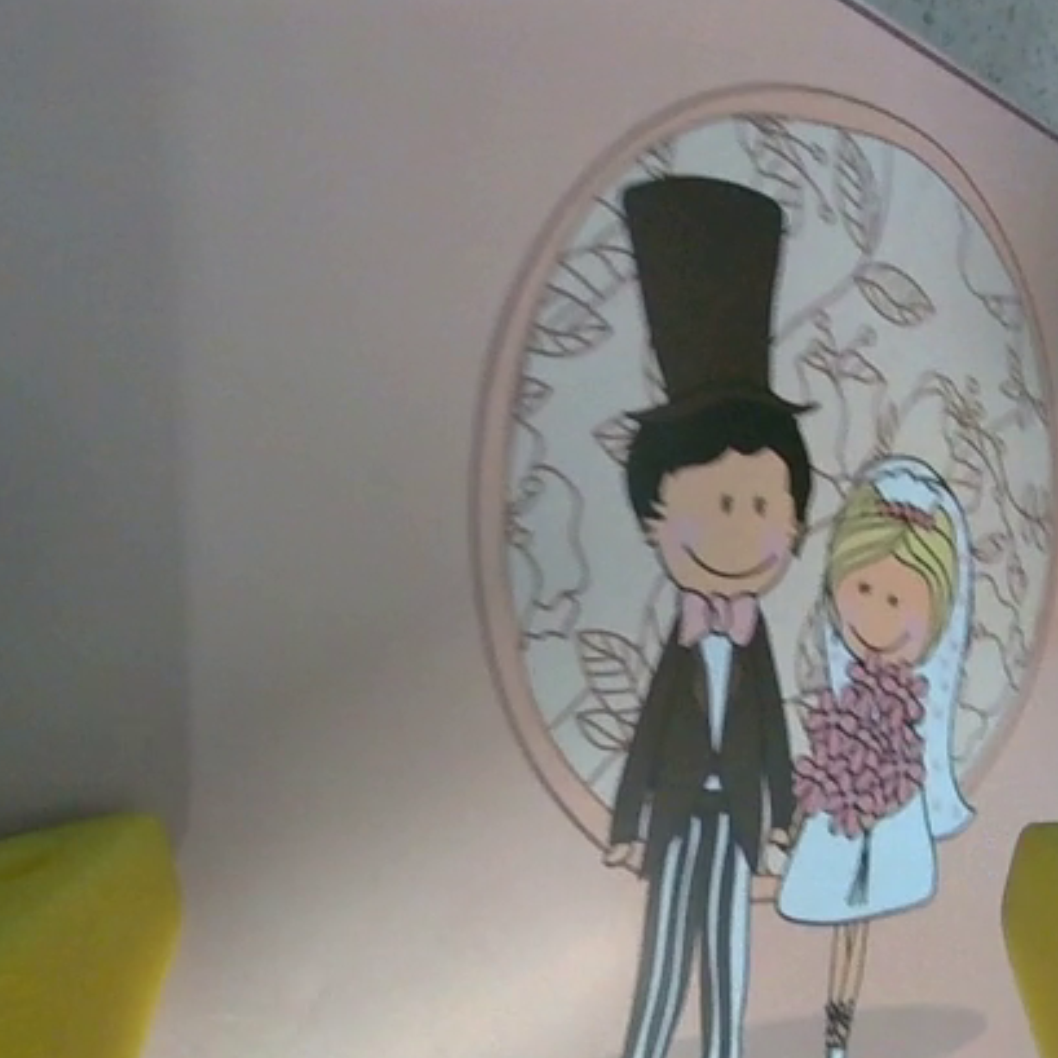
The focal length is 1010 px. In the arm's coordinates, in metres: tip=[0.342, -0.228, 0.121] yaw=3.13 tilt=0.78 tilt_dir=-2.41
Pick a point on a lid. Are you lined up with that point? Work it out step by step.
Lid: at (265, 529)
Spot straight below the gripper: (466, 812)
Offset right in the picture: about -0.022 m
Offset up in the picture: about 0.032 m
Picture right, in the arm's axes = (cos(yaw), sin(yaw)) = (cos(3.13), sin(3.13)) = (-1.000, 0.012)
Picture up, in the arm's axes = (-sin(yaw), cos(yaw)) = (-0.012, -1.000)
Move = offset right * picture right + offset up * picture up = -0.022 * (-1.000, 0.012) + 0.032 * (-0.012, -1.000) = (0.022, -0.032) m
New position = tip + move = (0.342, -0.228) + (0.022, -0.032) = (0.364, -0.260) m
Length of the move = sqrt(0.022^2 + (-0.032)^2) = 0.039 m
Lined up (within 0.02 m)? 0.039 >= 0.02, so no
